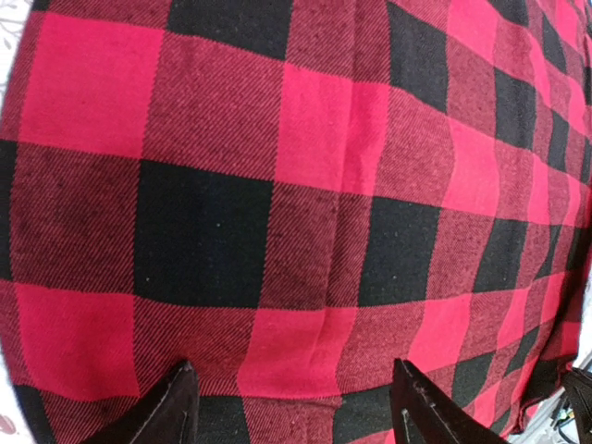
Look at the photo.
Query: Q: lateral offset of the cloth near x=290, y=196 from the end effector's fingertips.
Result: left 0.1 centimeters
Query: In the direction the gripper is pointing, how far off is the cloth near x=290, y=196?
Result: ~2.8 centimeters
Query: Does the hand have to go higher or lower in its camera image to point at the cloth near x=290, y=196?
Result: up
